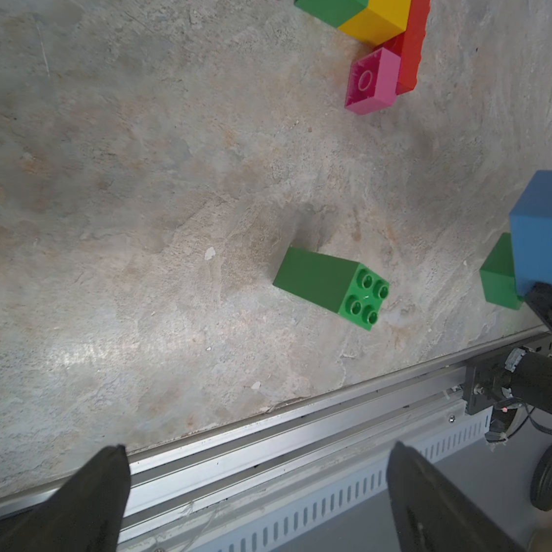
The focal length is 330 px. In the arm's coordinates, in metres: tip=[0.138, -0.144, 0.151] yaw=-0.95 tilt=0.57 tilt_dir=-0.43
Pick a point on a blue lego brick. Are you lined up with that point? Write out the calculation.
Blue lego brick: at (549, 217)
Going straight down, the gripper lands at: (154, 315)
Error right in the image: about 0.156 m
Error up in the image: about 0.062 m
Image right, in the arm's axes = (cos(yaw), sin(yaw)) = (cos(-0.95), sin(-0.95)) = (0.582, -0.813)
Image up, in the arm's axes = (-sin(yaw), cos(yaw)) = (0.813, 0.582)
Move = error right * image right + error up * image up = 0.156 * (0.582, -0.813) + 0.062 * (0.813, 0.582) = (0.141, -0.091) m
New position = tip + move = (0.138, -0.144) + (0.141, -0.091) = (0.279, -0.235) m
Distance to move = sqrt(0.141^2 + (-0.091)^2) = 0.168 m
Lined up (within 0.02 m)? 0.168 >= 0.02, so no
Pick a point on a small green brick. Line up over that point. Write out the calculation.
Small green brick: at (496, 273)
Going straight down, the gripper lands at: (154, 315)
Error right in the image: about 0.187 m
Error up in the image: about 0.027 m
Image right, in the arm's axes = (cos(yaw), sin(yaw)) = (cos(-0.95), sin(-0.95)) = (0.582, -0.813)
Image up, in the arm's axes = (-sin(yaw), cos(yaw)) = (0.813, 0.582)
Move = error right * image right + error up * image up = 0.187 * (0.582, -0.813) + 0.027 * (0.813, 0.582) = (0.131, -0.136) m
New position = tip + move = (0.138, -0.144) + (0.131, -0.136) = (0.269, -0.280) m
Distance to move = sqrt(0.131^2 + (-0.136)^2) = 0.189 m
Lined up before the move (within 0.02 m)? 0.189 >= 0.02, so no
